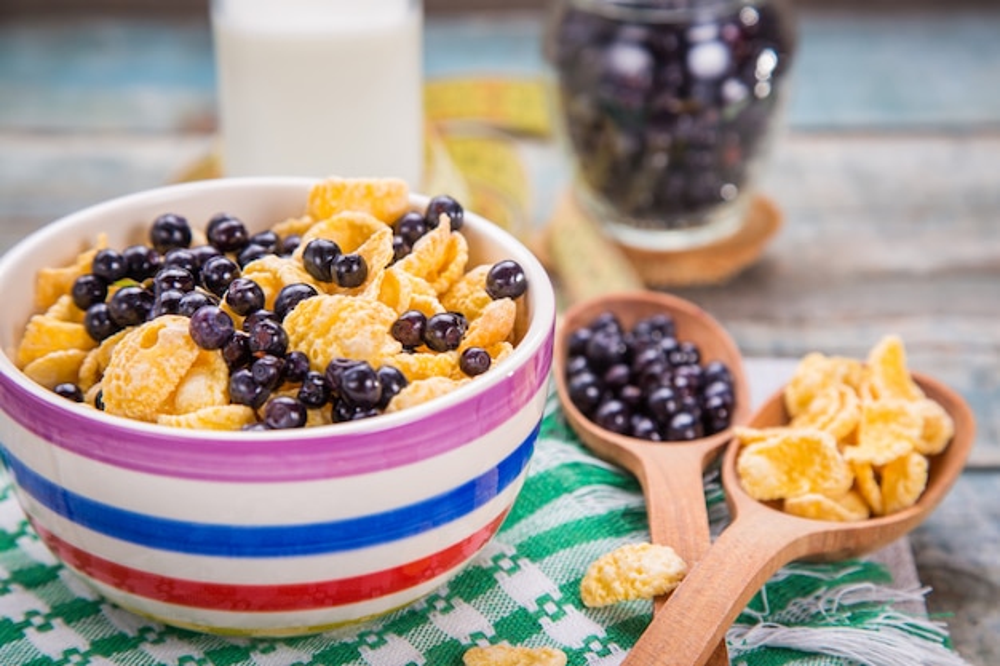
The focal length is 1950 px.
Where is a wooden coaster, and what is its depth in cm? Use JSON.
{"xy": [641, 265], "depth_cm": 81.5}
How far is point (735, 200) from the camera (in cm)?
81.8
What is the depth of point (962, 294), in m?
0.802
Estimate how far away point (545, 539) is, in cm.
60.4
